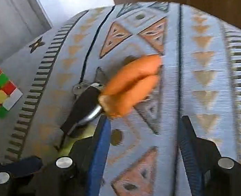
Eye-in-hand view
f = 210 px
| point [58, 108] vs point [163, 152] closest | Point [163, 152] |
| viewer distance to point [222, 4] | 15 inches |
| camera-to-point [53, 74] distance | 12 inches |
